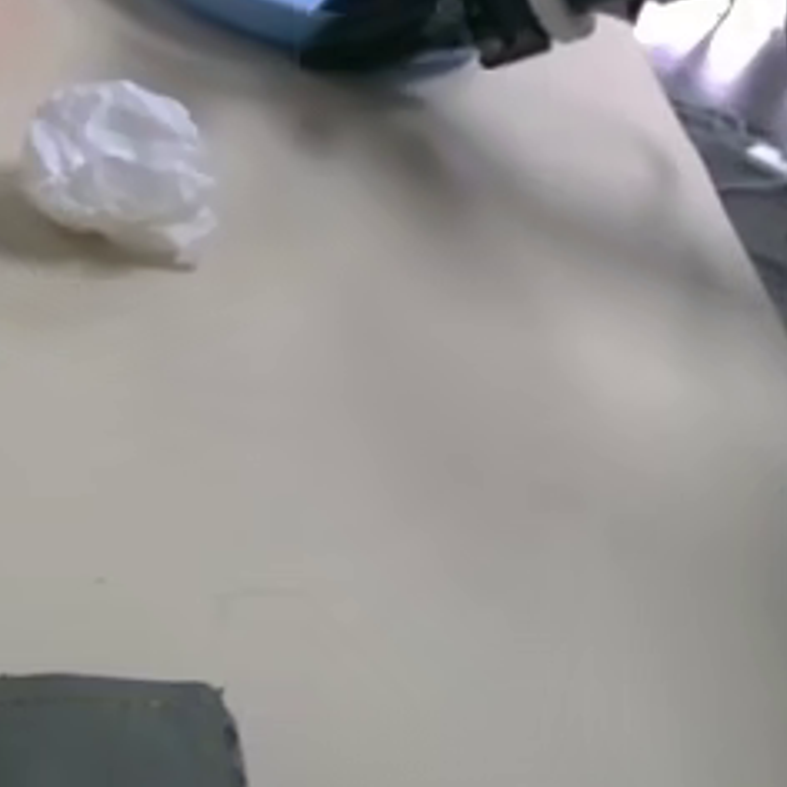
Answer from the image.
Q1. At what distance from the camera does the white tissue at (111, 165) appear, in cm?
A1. ~36.6 cm

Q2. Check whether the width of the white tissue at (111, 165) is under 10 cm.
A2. Yep

